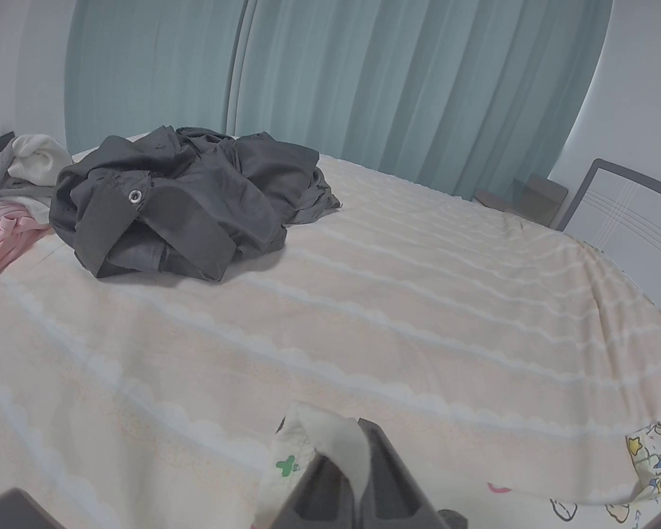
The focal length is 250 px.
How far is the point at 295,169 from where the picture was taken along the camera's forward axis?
1.203 feet

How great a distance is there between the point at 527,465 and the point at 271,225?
0.341m

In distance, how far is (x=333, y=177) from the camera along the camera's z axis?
704mm

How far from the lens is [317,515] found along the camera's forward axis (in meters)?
0.042

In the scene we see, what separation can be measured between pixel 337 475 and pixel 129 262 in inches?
9.44

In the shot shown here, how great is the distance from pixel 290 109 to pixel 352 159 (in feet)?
1.287

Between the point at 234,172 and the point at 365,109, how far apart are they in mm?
1023

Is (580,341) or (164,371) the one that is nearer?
(164,371)

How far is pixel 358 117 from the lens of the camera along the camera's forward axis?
109.3cm

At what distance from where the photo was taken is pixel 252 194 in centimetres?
29.5

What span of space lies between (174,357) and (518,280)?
1.744 ft

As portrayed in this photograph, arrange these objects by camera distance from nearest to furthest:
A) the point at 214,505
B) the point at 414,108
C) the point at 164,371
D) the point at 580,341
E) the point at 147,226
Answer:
the point at 214,505, the point at 164,371, the point at 147,226, the point at 580,341, the point at 414,108

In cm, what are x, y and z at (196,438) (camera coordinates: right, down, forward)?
(-8.4, 10.1, 11.6)

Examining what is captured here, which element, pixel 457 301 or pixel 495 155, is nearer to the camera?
pixel 457 301

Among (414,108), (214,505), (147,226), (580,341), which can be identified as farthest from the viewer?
(414,108)

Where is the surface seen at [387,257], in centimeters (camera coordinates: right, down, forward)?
(8.3, -1.1, 35.5)

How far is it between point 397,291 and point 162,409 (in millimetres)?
256

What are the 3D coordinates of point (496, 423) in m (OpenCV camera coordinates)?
(0.137, 0.130, 0.150)

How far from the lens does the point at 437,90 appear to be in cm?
96.7

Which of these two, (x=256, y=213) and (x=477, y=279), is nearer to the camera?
(x=256, y=213)

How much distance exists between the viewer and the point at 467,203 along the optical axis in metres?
0.873

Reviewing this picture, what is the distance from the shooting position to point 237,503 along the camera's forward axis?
9.1 centimetres

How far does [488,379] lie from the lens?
19.0 centimetres
